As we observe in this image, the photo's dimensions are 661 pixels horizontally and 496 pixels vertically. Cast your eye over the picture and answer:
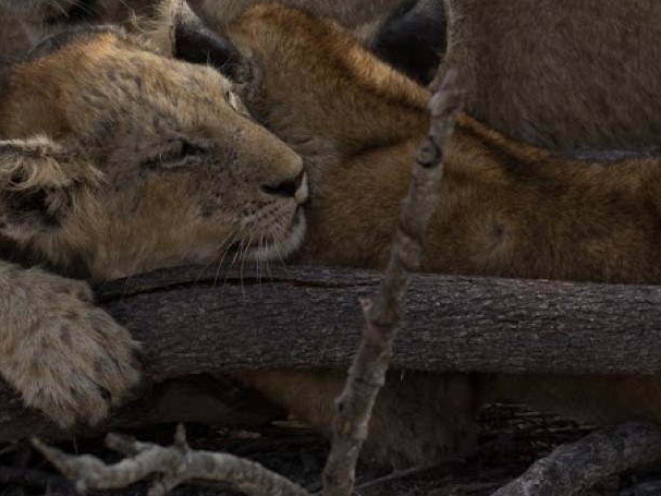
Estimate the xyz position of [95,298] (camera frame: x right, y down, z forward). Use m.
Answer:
(-0.51, 0.11, 10.85)

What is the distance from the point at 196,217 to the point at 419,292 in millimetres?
610

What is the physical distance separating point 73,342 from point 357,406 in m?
3.32

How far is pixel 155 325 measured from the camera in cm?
1069

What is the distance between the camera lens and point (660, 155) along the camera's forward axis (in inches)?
449

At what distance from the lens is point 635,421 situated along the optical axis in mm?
10786

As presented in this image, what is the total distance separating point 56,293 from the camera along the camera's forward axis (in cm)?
1064

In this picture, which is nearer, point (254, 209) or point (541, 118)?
point (254, 209)

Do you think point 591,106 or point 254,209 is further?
point 591,106

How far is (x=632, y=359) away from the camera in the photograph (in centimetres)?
1009

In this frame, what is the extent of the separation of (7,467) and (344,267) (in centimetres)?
96

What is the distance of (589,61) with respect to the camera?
12.6m

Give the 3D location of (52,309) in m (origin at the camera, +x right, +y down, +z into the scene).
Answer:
(-0.58, 0.13, 10.56)

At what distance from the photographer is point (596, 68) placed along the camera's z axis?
12.6m

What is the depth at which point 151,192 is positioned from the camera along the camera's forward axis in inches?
425

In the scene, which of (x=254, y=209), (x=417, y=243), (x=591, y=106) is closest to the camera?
(x=417, y=243)

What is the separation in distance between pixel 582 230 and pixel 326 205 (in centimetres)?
62

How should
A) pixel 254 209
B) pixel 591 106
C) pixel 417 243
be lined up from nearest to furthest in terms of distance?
pixel 417 243 < pixel 254 209 < pixel 591 106

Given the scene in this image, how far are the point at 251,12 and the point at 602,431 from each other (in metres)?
1.55

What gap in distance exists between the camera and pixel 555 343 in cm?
1015

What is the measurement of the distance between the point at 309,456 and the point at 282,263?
61 centimetres

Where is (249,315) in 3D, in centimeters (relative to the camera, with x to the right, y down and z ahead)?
(-17, 14, 1046)

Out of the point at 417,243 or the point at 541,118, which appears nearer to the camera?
the point at 417,243
